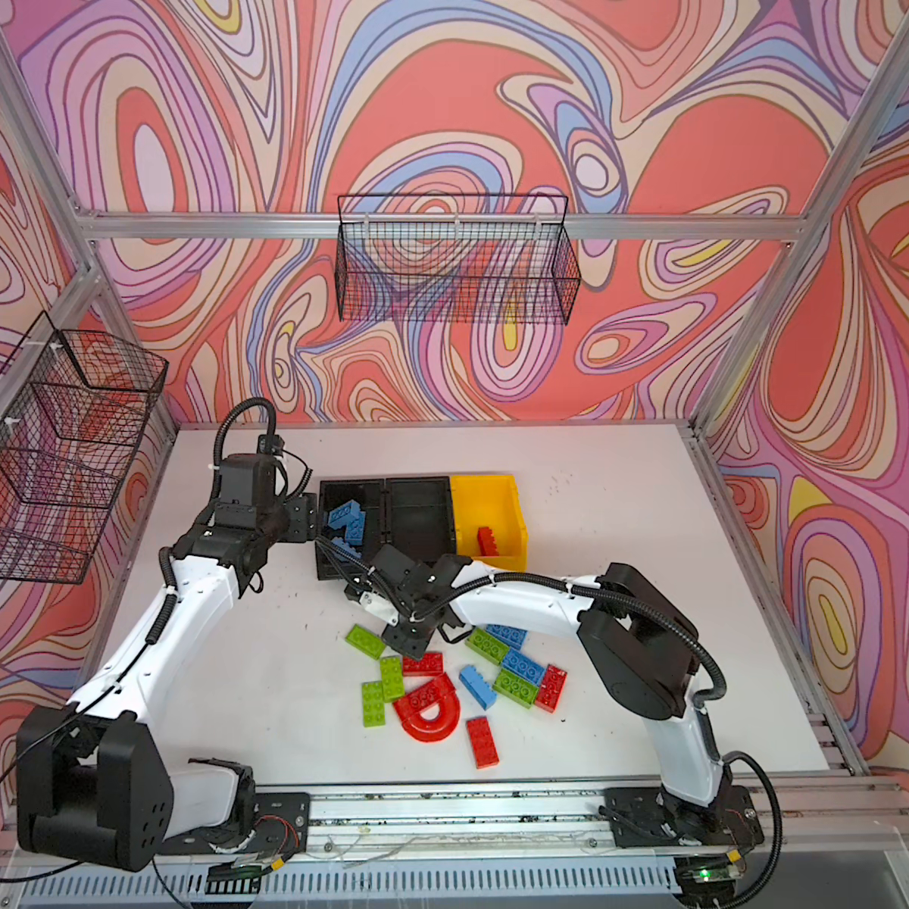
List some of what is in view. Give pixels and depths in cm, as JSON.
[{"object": "green lego brick", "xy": [373, 690], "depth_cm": 85.7}, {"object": "red lego arch piece", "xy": [440, 690], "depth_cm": 84.8}, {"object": "blue lego brick", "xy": [528, 670], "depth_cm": 86.6}, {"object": "blue lego brick beside arch", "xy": [477, 685], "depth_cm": 84.6}, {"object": "red lego brick right inner", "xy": [552, 679], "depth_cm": 86.2}, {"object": "green lego brick", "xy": [513, 687], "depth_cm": 85.1}]
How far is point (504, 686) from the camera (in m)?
0.857
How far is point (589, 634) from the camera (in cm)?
50.6
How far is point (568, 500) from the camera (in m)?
1.127
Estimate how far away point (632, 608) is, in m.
0.572
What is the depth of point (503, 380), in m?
1.210
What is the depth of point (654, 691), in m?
0.501
